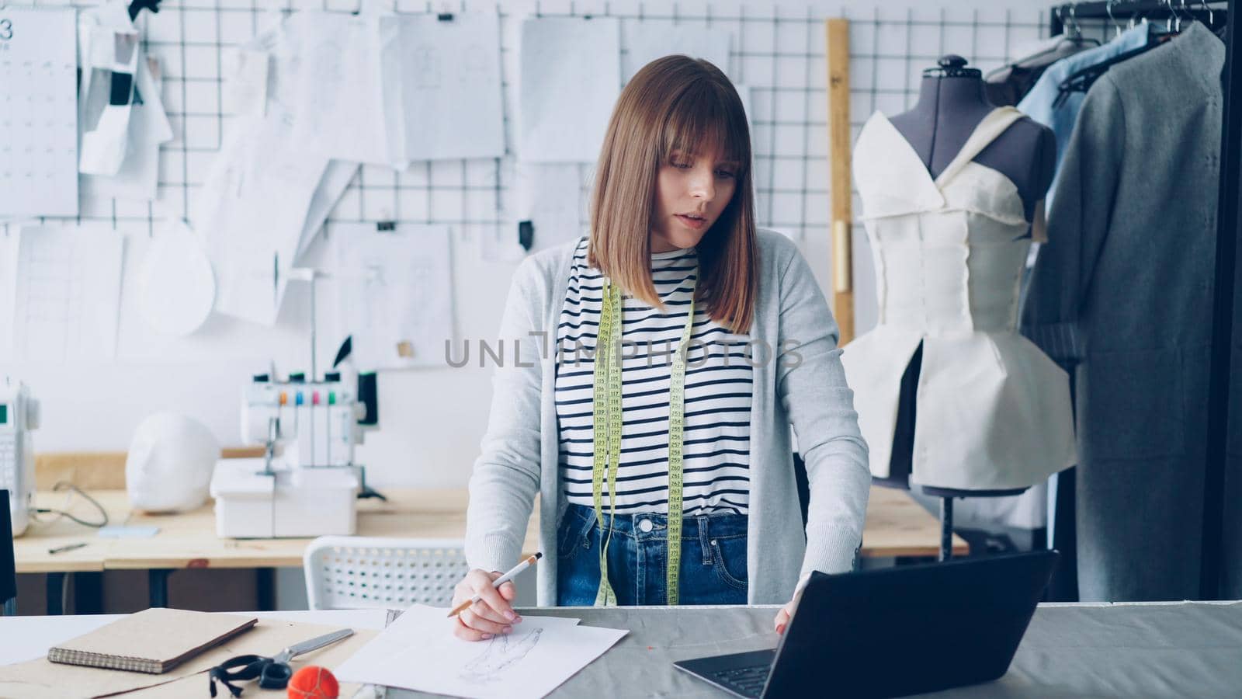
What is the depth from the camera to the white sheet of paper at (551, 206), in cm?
260.9
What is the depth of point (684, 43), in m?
2.584
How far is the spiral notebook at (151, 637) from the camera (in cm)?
112.3
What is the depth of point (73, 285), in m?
2.531
